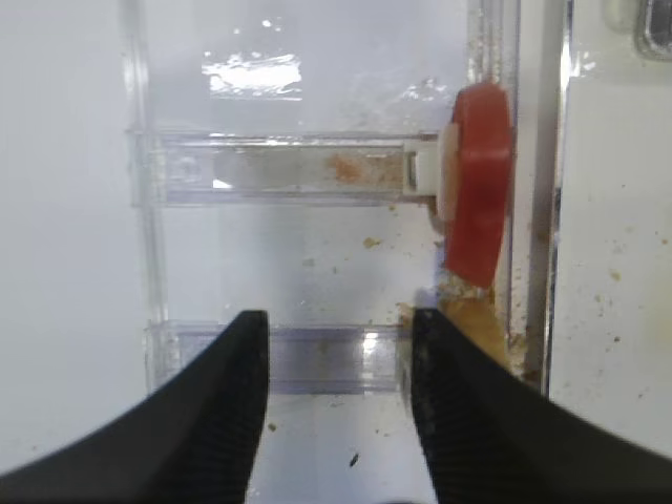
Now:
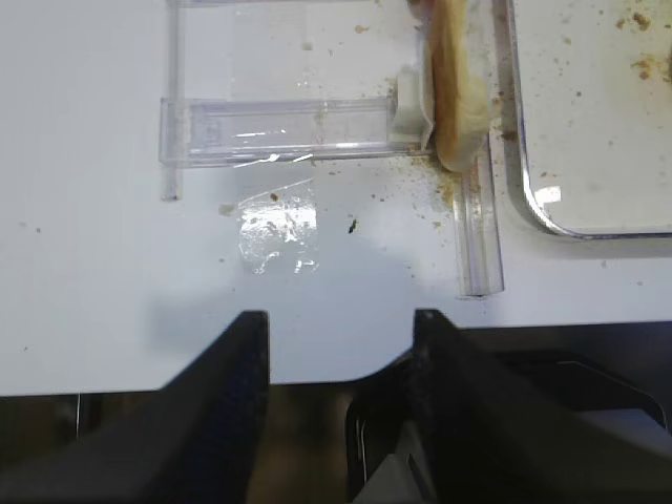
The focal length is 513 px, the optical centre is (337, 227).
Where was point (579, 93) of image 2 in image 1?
[617, 339]
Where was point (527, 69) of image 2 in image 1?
[562, 307]
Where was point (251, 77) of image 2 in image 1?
[246, 296]
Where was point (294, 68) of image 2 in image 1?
[294, 288]
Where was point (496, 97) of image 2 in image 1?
[521, 332]
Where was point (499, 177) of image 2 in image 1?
hidden
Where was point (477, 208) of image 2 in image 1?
hidden
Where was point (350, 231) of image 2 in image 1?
[351, 465]
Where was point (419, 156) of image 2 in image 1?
hidden
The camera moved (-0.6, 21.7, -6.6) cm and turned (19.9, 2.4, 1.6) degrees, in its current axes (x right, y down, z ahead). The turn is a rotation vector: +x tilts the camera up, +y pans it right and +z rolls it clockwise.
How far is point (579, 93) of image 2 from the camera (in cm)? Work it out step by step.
In image 1: (617, 339)
Lens distortion: small
Corrected for the turn = (617, 339) rotated by (-19.9, -2.4, -1.6) degrees = (635, 535)
Shift in y = 535 - 93 = 442 px
Pixels from centre = 535 - 227 = 308 px
Depth = (focal length · move down - pixels from centre · move ahead) / shift = (513 · 21.7 - 308 · (-6.6)) / 442 = (11132.1 - (-2032.8)) / 442 = 13164.9 / 442 = 29.8 cm
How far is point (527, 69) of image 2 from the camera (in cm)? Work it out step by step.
In image 1: (562, 307)
Lens distortion: small
Corrected for the turn = (562, 307) rotated by (-19.9, -2.4, -1.6) degrees = (567, 498)
Shift in y = 498 - 69 = 429 px
Pixels from centre = 498 - 227 = 271 px
Depth = (focal length · move down - pixels from centre · move ahead) / shift = (513 · 21.7 - 271 · (-6.6)) / 429 = (11132.1 - (-1788.6)) / 429 = 12920.7 / 429 = 30.1 cm
